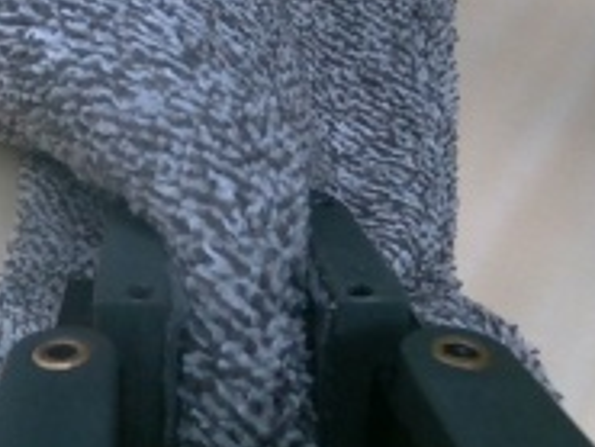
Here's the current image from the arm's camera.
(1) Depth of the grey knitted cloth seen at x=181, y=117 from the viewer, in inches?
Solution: 3.0 in
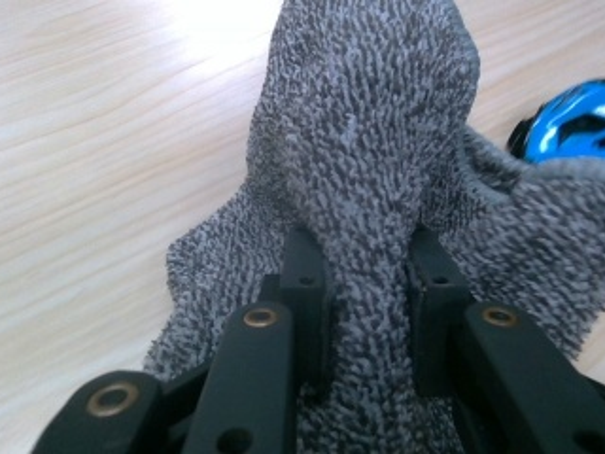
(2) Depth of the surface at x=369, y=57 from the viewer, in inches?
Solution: 3.4 in
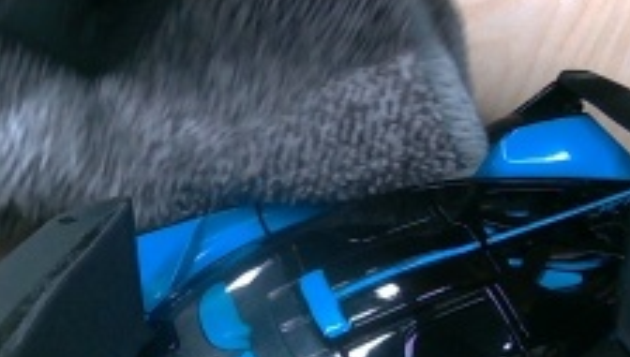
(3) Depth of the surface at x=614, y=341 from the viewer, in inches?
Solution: 3.8 in
